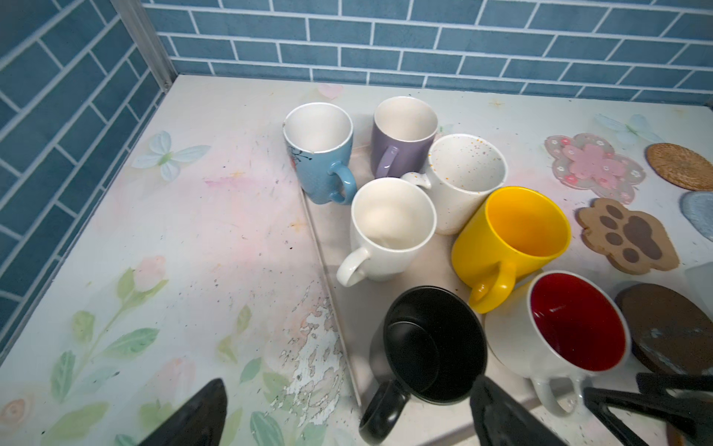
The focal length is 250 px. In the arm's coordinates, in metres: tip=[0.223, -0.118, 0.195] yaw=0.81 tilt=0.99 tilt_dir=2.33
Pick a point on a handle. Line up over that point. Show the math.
Handle: at (347, 270)
Where the gripper would land: (334, 387)
Gap right in the image ≈ 0.008 m
Gap up in the image ≈ 0.088 m
Image right, in the arm's axes = (cos(yaw), sin(yaw)) = (cos(0.81), sin(0.81)) = (0.689, 0.724)
Image up, in the arm's axes = (-sin(yaw), cos(yaw)) = (-0.724, 0.689)
Move = gap right · image right + gap up · image up = 0.008 · (0.689, 0.724) + 0.088 · (-0.724, 0.689) = (-0.058, 0.066) m
Target = tip + move = (0.223, -0.118) + (-0.058, 0.066) = (0.165, -0.052) m
Length of the move = √((-0.058)² + 0.066²) = 0.088 m
Already lined up (within 0.02 m)? 0.088 ≥ 0.02, so no
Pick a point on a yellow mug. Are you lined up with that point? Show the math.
Yellow mug: at (516, 234)
Where the gripper would land: (334, 387)
Gap right in the image ≈ 0.214 m
Gap up in the image ≈ 0.149 m
Image right, in the arm's axes = (cos(yaw), sin(yaw)) = (cos(0.81), sin(0.81)) = (0.689, 0.724)
Image up, in the arm's axes = (-sin(yaw), cos(yaw)) = (-0.724, 0.689)
Move = gap right · image right + gap up · image up = 0.214 · (0.689, 0.724) + 0.149 · (-0.724, 0.689) = (0.040, 0.258) m
Target = tip + move = (0.223, -0.118) + (0.040, 0.258) = (0.263, 0.140) m
Length of the move = √(0.040² + 0.258²) = 0.261 m
Lined up (within 0.02 m)? 0.261 ≥ 0.02, so no
